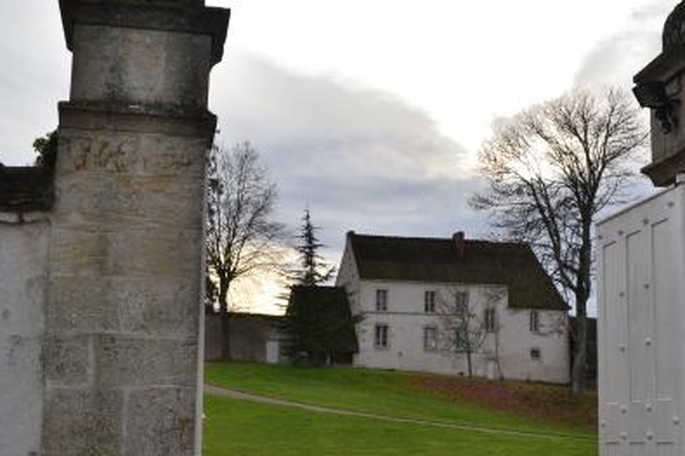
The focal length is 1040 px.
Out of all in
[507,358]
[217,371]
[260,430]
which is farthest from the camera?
[507,358]

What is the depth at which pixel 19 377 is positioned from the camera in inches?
244

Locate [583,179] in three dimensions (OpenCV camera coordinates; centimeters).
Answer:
(888, -179, 3781)

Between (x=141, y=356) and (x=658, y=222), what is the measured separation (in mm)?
3763

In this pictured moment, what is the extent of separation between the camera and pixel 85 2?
651 cm

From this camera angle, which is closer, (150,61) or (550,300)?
(150,61)

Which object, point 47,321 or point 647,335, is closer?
point 47,321

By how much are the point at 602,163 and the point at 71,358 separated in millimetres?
33482

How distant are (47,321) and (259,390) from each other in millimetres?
36413

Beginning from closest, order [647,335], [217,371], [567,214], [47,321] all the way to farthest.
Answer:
[47,321] < [647,335] < [567,214] < [217,371]

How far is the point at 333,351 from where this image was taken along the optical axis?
54951 mm

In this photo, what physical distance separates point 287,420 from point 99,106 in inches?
1070

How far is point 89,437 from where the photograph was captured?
6.14m

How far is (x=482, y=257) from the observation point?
59.8 meters

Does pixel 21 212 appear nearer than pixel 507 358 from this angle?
Yes

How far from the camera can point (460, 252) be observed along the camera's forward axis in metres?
59.8

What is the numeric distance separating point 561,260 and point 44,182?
33177 mm

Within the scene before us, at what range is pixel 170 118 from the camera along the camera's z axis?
21.1ft

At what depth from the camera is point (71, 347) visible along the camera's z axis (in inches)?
245

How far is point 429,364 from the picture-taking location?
57550mm

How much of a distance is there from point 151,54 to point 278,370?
43.7 metres

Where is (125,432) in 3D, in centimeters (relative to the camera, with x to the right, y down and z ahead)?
(-127, 120, 615)

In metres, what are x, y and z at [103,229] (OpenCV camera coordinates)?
(-1.43, 0.01, 6.34)
